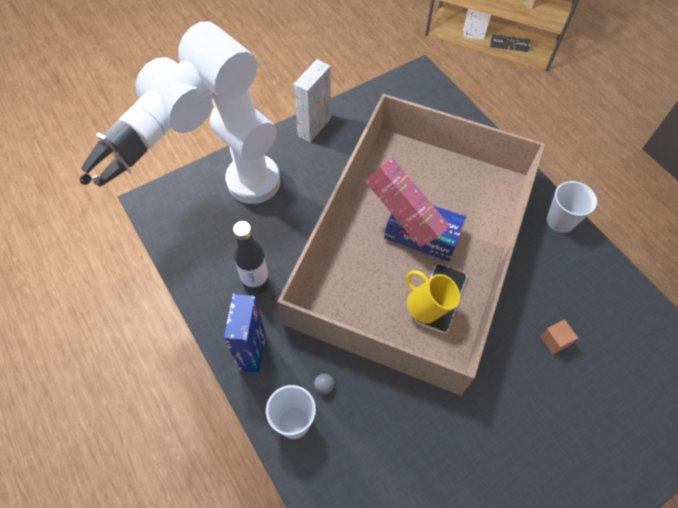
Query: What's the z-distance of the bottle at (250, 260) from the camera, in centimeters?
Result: 112
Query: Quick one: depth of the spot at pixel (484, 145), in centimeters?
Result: 138
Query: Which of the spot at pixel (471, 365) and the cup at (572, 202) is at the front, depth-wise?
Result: spot at pixel (471, 365)
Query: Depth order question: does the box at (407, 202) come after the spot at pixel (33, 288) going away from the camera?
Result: nope
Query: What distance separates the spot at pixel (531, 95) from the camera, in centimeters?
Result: 258
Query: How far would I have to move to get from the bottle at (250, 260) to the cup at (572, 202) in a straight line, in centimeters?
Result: 77
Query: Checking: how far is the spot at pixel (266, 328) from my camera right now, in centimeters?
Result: 121
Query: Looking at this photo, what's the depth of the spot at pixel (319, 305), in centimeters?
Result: 123
